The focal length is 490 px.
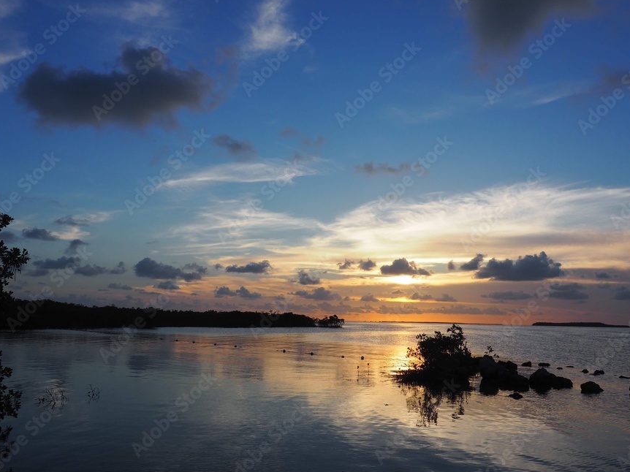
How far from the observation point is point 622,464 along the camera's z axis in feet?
74.7

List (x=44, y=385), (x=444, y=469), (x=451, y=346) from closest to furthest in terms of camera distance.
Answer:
(x=444, y=469) < (x=44, y=385) < (x=451, y=346)

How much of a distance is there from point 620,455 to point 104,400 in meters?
31.8

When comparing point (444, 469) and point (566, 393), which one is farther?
point (566, 393)

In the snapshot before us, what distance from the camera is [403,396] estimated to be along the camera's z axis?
39928mm

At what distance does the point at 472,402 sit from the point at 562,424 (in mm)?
7753

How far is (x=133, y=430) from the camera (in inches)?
1052

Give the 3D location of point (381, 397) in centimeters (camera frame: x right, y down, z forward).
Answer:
(536, 1295, 3904)

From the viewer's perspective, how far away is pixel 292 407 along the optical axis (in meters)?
34.1

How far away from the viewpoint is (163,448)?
77.1 ft

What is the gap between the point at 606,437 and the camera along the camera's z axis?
2822 centimetres

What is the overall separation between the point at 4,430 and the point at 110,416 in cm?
575

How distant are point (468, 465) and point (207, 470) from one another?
11.3 m

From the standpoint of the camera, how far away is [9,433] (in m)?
25.2

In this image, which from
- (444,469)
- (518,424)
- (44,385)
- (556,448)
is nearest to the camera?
(444,469)

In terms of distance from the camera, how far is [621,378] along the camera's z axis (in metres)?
57.4

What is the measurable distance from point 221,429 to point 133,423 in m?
5.36

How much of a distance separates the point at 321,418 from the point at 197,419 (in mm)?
7569

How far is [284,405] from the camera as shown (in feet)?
113

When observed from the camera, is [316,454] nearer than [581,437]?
Yes

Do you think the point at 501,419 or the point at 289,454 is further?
the point at 501,419

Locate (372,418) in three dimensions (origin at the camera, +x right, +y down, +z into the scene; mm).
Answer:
(3656, 11575, 31018)

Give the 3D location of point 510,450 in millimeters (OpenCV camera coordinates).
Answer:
(9759, 10704, 24223)
